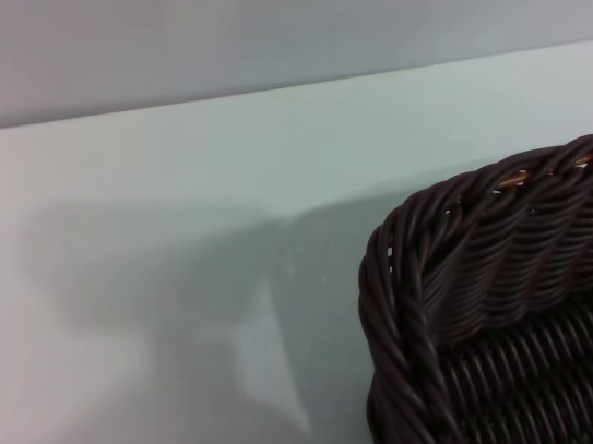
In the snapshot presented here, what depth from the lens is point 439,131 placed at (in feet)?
1.466

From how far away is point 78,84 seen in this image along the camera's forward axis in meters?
0.413

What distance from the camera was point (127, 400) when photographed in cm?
34.9

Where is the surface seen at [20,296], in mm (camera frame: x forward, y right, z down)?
(366, -150, 40)

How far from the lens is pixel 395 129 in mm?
442

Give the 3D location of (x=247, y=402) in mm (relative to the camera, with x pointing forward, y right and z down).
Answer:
(356, -26, 96)

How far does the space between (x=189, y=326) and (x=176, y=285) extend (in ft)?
0.084

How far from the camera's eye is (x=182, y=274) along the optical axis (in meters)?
0.382

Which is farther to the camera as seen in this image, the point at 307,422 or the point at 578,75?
the point at 578,75

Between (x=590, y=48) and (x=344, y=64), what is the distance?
19.1 cm

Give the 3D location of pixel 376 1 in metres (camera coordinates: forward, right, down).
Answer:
(0.402, 0.048, -0.133)

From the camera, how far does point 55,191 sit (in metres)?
0.396

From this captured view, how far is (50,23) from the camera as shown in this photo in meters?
0.361

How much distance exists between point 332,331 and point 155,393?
0.336 feet

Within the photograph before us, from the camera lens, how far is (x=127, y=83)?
0.423 metres

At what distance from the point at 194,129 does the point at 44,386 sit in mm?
177

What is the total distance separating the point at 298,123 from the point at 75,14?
0.487ft

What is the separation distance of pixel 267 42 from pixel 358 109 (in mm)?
76

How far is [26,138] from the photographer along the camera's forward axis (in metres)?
0.411
